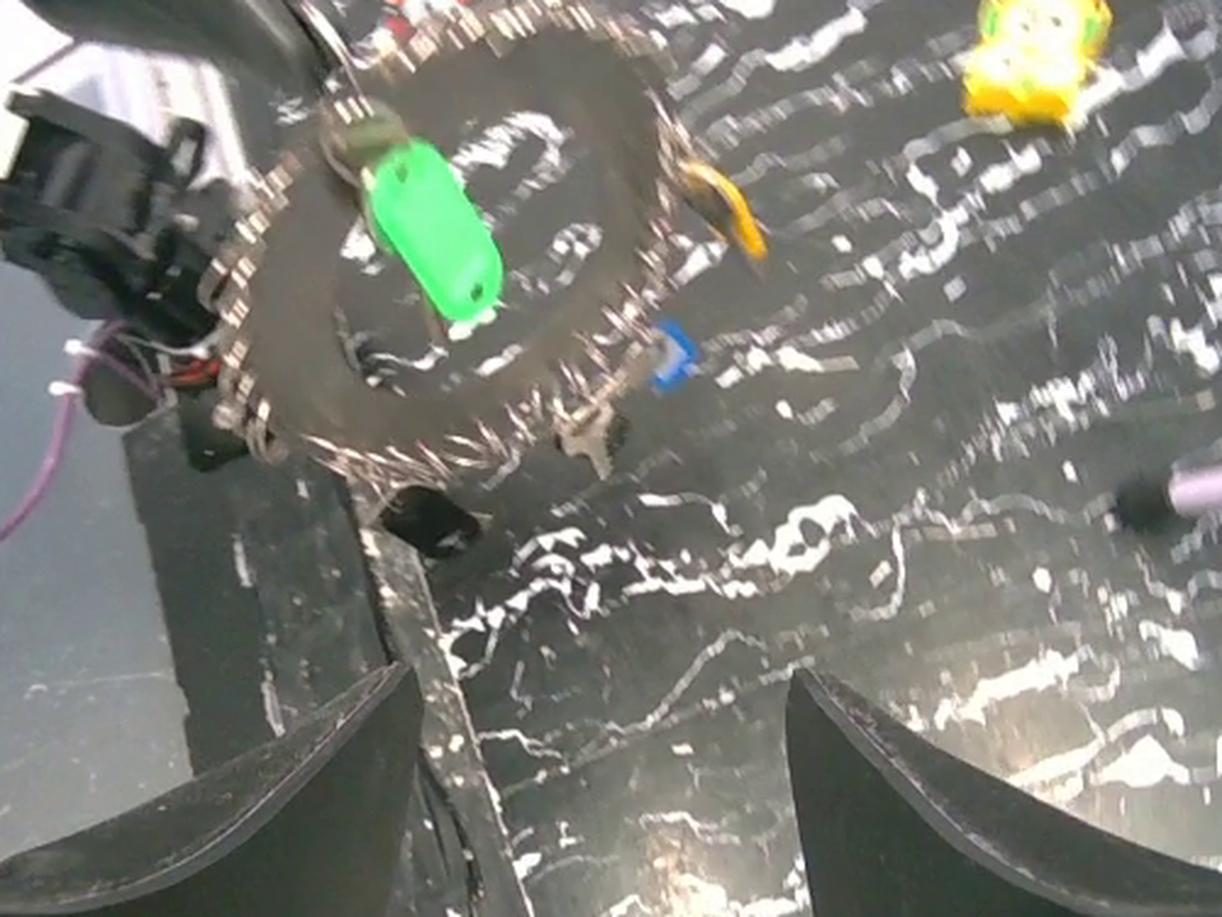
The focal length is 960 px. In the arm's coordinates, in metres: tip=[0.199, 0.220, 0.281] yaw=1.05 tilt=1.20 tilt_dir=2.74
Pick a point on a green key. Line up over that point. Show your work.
Green key: at (428, 223)
Going straight down, the gripper lands at: (803, 810)
Gap right in the picture ~ -0.038 m
Gap up in the picture ~ 0.099 m
Picture right, in the arm's axes = (cos(yaw), sin(yaw)) = (cos(1.05), sin(1.05)) = (0.498, 0.867)
Picture up, in the arm's axes = (-sin(yaw), cos(yaw)) = (-0.867, 0.498)
Move = gap right * picture right + gap up * picture up = -0.038 * (0.498, 0.867) + 0.099 * (-0.867, 0.498) = (-0.105, 0.016) m
Target = tip + move = (0.199, 0.220) + (-0.105, 0.016) = (0.094, 0.236) m
Length of the move = sqrt((-0.105)**2 + 0.016**2) = 0.106 m
Lined up to begin with (within 0.02 m)? 0.106 >= 0.02, so no
